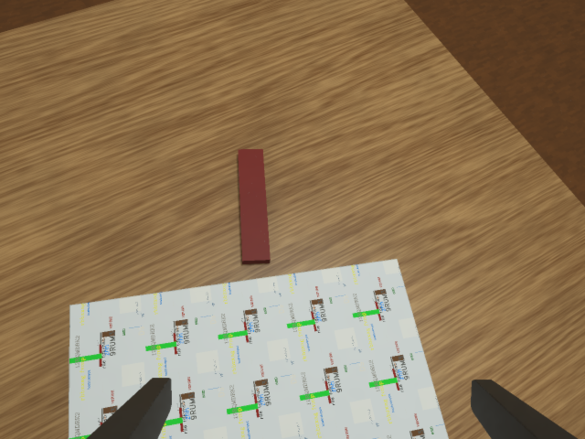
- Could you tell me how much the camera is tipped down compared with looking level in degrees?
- 64 deg
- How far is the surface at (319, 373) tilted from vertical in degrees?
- 90 deg
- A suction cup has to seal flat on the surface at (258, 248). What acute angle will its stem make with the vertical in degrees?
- 0 deg
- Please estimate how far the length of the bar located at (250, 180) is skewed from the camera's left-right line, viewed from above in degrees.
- 85 deg
